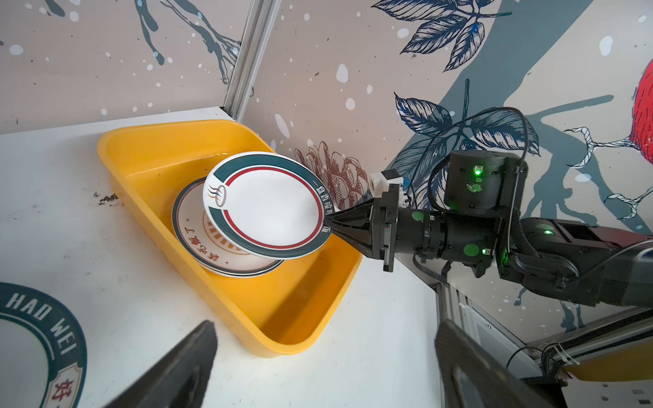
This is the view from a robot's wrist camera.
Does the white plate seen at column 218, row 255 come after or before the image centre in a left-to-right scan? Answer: Before
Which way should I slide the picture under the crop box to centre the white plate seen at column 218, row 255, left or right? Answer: Right
